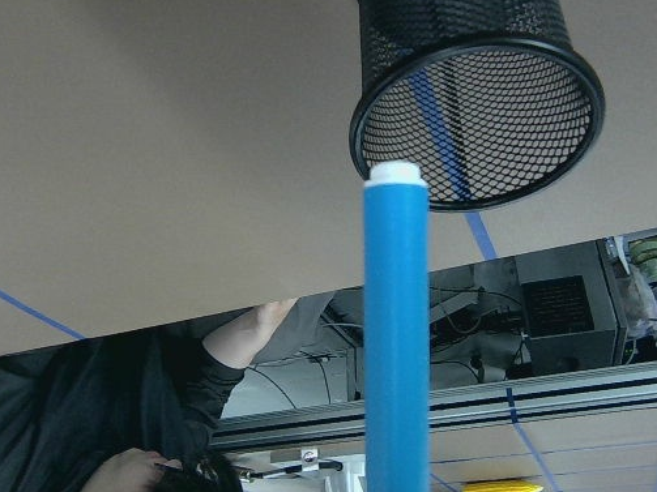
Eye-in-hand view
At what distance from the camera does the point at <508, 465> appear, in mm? 1267 mm
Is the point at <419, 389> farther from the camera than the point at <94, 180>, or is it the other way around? the point at <94, 180>
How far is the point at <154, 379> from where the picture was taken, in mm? 1021 mm
